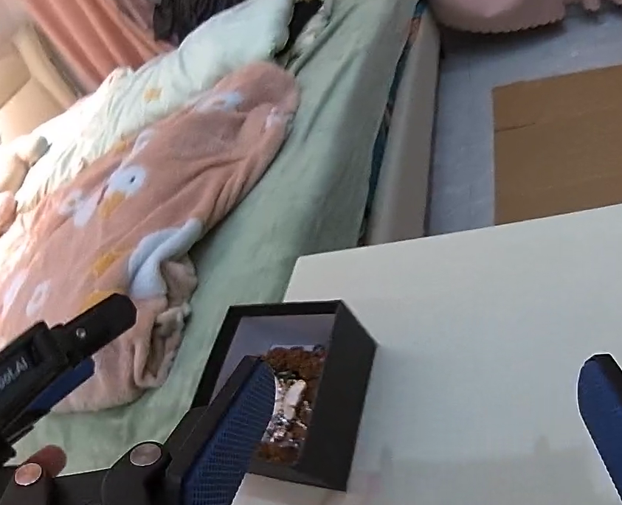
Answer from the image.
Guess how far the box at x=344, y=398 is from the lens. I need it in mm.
282 millimetres

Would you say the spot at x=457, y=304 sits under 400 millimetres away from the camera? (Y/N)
Y

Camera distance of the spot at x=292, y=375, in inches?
12.5 inches

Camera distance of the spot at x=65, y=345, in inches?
6.5 inches

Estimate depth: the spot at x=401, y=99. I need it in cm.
93.4 centimetres

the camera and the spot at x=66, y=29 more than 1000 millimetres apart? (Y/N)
Y

